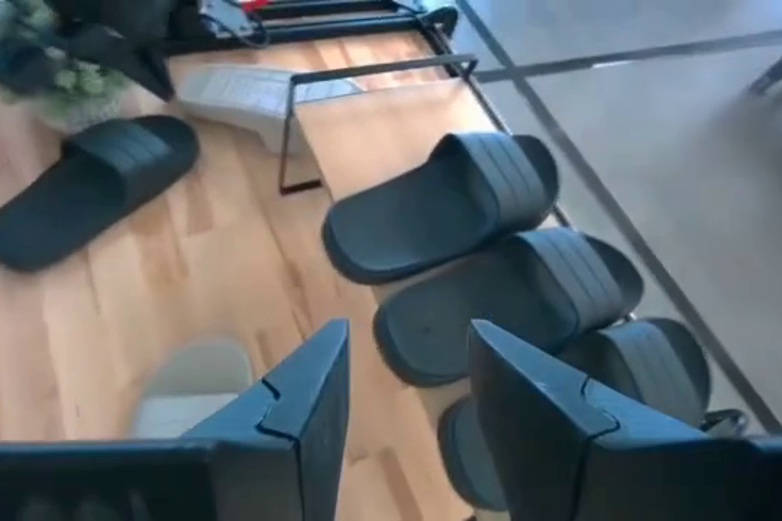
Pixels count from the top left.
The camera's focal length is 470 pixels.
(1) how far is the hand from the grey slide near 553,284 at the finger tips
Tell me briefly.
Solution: The distance separating the grey slide near 553,284 from the fingertips is 10.5 inches.
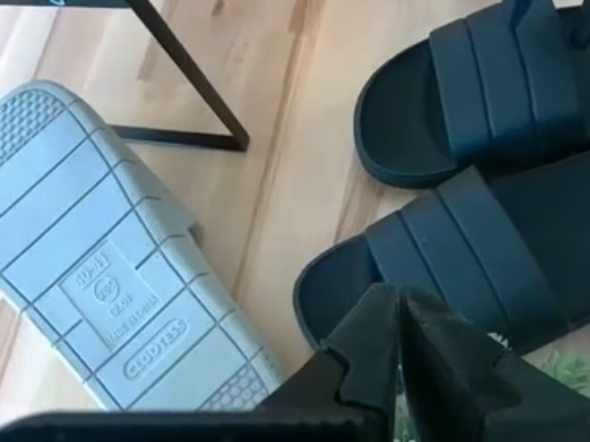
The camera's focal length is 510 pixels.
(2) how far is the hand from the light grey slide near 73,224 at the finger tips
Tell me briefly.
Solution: The distance separating the light grey slide near 73,224 from the fingertips is 9.0 inches.
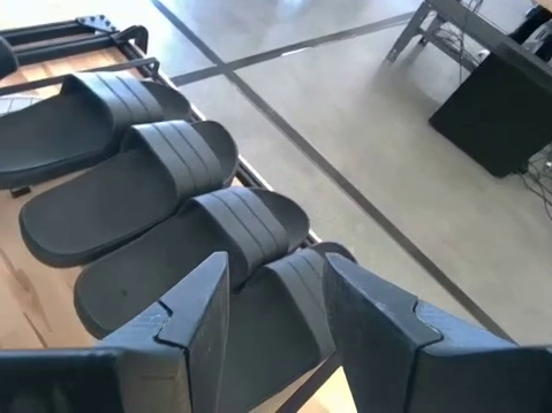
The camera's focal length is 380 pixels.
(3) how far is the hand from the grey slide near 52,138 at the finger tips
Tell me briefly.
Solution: The distance separating the grey slide near 52,138 from the fingertips is 13.6 inches.
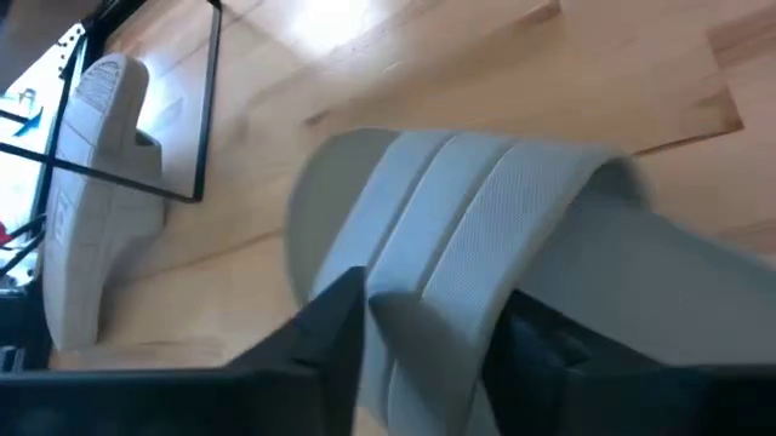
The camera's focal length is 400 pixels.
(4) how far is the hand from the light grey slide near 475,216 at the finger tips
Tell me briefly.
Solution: The distance separating the light grey slide near 475,216 from the fingertips is 1.1 inches.
